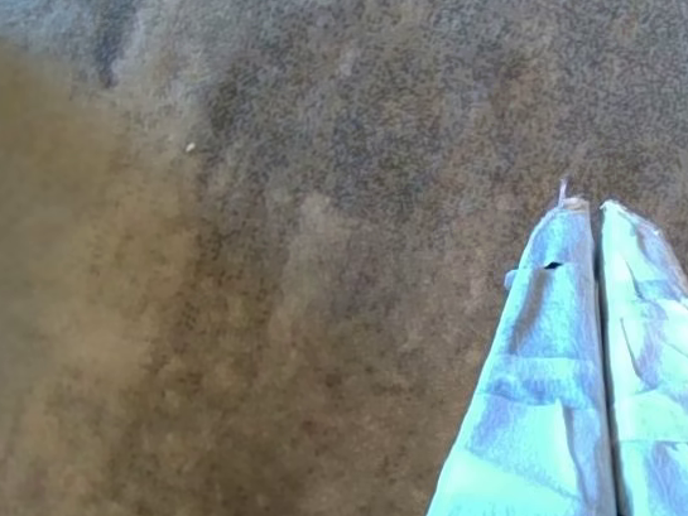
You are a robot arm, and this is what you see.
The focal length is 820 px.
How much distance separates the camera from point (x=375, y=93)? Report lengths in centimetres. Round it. Close to 58cm.
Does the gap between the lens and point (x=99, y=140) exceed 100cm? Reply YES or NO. NO
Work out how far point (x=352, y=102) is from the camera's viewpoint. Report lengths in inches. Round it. Estimated at 23in.
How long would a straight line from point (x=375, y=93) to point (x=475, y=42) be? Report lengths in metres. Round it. approx 0.08m
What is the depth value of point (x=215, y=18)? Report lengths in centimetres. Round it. About 60cm from the camera.
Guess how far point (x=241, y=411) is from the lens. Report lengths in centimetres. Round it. I'd say 60cm.
